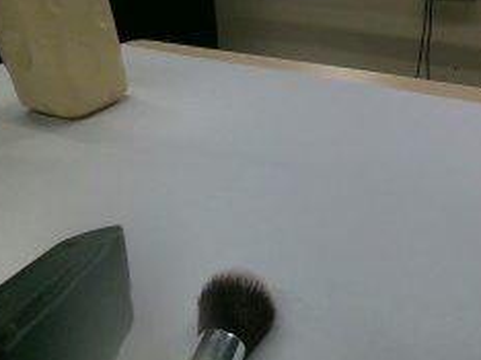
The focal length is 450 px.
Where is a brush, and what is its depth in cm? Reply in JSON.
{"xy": [235, 303], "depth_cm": 19.0}
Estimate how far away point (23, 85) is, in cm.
39.7
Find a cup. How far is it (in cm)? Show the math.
Position in the image: (48, 11)
Edges: (2, 58), (116, 29)
Apparent size = √((116 − 2)² + (58 − 29)²) = 118 px
Real size ≈ 9.8 cm
Distance = focal length × real size / apparent size = 450 × 9.8 / 118 = 37.4 cm
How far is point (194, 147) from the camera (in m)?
0.357
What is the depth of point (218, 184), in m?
0.309
